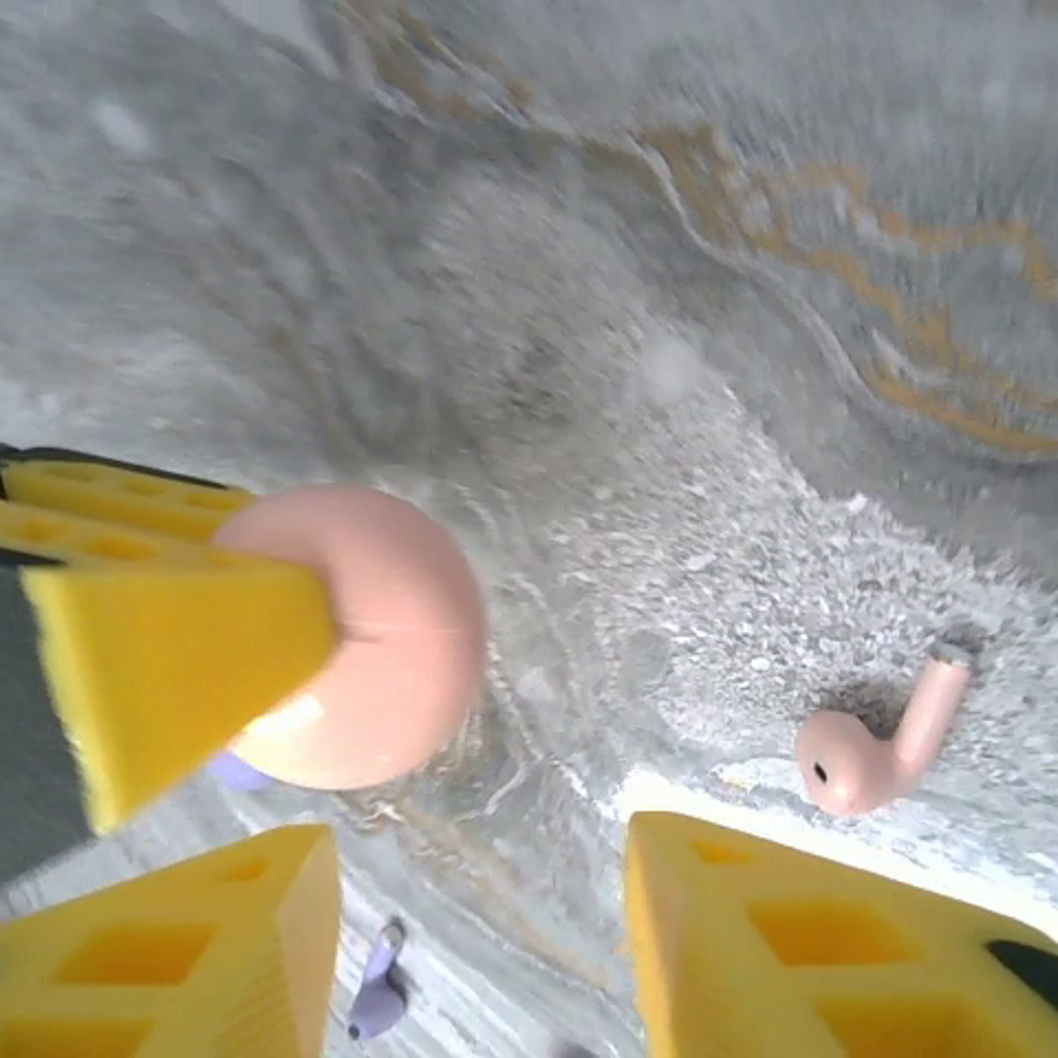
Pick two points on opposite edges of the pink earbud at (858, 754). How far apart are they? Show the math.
Real size ≈ 2.6 cm
Endpoints: (803, 780), (956, 711)
Apparent size = sqrt((956 - 803)^2 + (780 - 711)^2) = 168 px
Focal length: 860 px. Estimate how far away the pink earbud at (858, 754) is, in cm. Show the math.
Depth = focal length * real size / apparent size = 860 * 2.6 / 168 = 13.3 cm
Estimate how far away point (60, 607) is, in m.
0.101
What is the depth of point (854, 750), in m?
0.133
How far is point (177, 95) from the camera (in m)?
0.236
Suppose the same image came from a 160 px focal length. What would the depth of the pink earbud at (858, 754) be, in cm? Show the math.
Depth = focal length * real size / apparent size = 160 * 2.6 / 168 = 2.5 cm
